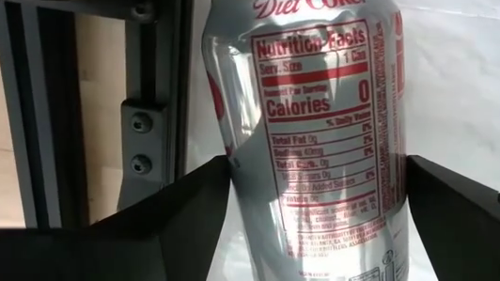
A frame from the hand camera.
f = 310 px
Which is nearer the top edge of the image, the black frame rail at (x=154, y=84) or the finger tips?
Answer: The black frame rail at (x=154, y=84) is closer to the top edge than the finger tips.
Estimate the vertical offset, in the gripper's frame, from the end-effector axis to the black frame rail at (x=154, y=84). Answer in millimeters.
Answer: Move the gripper 25 millimeters up.
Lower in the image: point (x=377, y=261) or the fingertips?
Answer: In the image, point (x=377, y=261) appears lower than the fingertips.
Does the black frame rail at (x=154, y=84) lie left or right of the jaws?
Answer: I'm going with left.
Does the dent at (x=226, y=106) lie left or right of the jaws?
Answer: I'm going with left.
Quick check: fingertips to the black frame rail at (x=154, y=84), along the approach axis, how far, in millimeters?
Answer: Approximately 25 millimeters.
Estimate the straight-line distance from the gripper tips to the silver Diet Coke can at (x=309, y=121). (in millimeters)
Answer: roughly 35 millimeters
